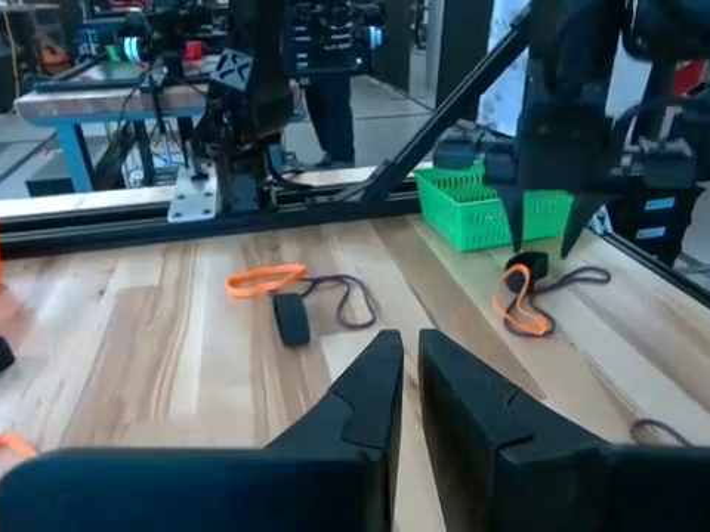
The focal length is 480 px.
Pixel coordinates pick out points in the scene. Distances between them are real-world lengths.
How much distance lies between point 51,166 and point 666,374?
2.296m

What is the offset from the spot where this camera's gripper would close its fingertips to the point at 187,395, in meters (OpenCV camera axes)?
(-0.124, 0.065, 0.207)

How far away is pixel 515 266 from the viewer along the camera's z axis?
1.313 feet

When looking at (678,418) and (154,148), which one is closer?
(678,418)

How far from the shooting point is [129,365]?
34.4cm

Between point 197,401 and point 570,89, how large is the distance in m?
0.318

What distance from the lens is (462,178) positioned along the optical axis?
551 millimetres

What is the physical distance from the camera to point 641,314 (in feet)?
1.240

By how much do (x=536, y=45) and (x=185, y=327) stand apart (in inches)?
12.96

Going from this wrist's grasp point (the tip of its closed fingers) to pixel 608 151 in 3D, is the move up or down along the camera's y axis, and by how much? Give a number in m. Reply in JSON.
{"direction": "up", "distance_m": 0.098}

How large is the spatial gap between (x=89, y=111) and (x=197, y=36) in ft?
1.393

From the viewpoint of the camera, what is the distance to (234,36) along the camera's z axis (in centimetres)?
45.8

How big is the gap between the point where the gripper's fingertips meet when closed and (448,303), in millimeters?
299

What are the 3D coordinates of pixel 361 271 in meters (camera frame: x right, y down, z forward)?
(0.007, 0.005, 0.453)

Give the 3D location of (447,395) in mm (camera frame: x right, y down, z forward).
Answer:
(15, 21, 77)

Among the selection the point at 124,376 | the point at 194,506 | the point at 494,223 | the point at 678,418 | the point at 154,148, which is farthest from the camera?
the point at 154,148

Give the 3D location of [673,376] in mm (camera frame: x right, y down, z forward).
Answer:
(216, 75, 315)

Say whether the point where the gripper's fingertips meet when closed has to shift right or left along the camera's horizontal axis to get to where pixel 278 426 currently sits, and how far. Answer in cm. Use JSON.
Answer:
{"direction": "left", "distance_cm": 6.0}

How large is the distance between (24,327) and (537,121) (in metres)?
0.419

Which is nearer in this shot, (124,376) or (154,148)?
(124,376)

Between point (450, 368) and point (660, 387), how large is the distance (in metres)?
0.296

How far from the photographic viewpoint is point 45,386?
12.92 inches

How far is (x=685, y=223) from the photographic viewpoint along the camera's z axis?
0.644 m

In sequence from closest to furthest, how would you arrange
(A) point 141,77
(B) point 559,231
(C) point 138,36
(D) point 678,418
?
(D) point 678,418 → (B) point 559,231 → (C) point 138,36 → (A) point 141,77

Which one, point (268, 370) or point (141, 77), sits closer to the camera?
point (268, 370)

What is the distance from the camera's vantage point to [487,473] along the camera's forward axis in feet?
0.202

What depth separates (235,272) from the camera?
1.499 ft
